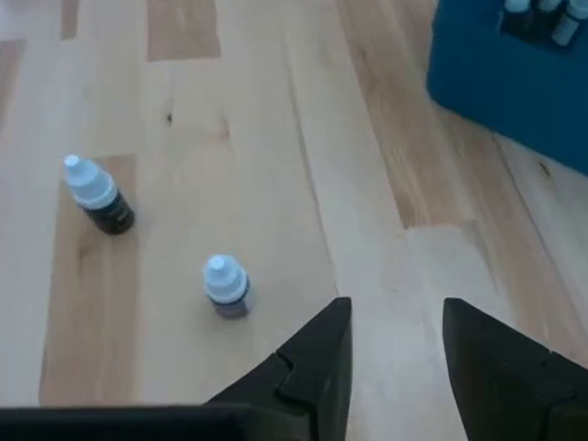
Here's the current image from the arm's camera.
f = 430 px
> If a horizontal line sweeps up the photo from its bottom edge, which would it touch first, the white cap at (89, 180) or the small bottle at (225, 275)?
The small bottle
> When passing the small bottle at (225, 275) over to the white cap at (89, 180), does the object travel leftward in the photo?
Yes
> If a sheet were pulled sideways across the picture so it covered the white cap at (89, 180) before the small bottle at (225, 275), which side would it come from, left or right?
Left
